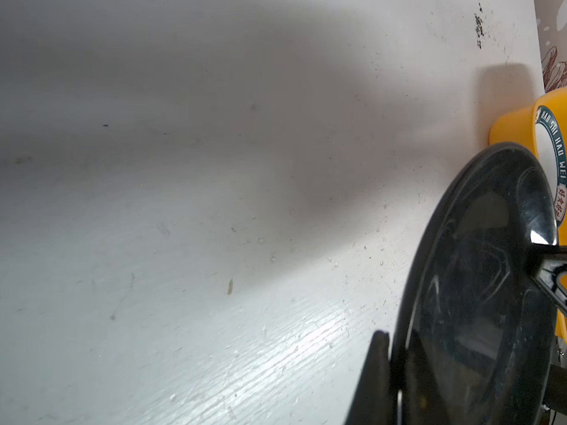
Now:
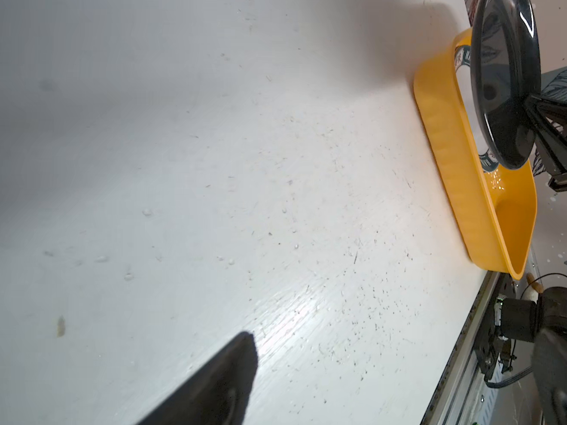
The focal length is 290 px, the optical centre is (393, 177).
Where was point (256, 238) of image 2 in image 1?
[355, 249]
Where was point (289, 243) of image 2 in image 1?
[376, 258]
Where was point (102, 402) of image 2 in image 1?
[242, 354]
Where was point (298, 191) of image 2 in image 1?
[389, 215]
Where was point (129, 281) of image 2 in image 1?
[272, 263]
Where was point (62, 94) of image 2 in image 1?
[261, 115]
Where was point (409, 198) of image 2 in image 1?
hidden
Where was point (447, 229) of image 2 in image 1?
hidden
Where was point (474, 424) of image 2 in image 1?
out of view
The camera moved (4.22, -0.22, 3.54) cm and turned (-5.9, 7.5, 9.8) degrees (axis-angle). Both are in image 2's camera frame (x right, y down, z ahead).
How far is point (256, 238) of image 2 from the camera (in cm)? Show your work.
Match in image 1: (355, 249)
Lens distortion: small
Without the rotation = (355, 249) rotated by (5.9, -7.5, -9.8) degrees = (327, 228)
Shift in x = 327 - 256 = 71 px
Pixels from centre = 327 - 393 = -66 px
Depth = (focal length * move right - pixels from centre * move ahead) / shift = (290 * 4.22 - (-66) * 3.54) / 71 = (1223.8 - (-233.64)) / 71 = 1457.44 / 71 = 20.5 cm
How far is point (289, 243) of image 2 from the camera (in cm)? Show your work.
Match in image 1: (376, 258)
Lens distortion: small
Without the rotation = (376, 258) rotated by (5.9, -7.5, -9.8) degrees = (350, 232)
Shift in x = 350 - 289 = 61 px
Pixels from centre = 350 - 393 = -43 px
Depth = (focal length * move right - pixels from centre * move ahead) / shift = (290 * 4.22 - (-43) * 3.54) / 61 = (1223.8 - (-152.22)) / 61 = 1376.02 / 61 = 22.6 cm
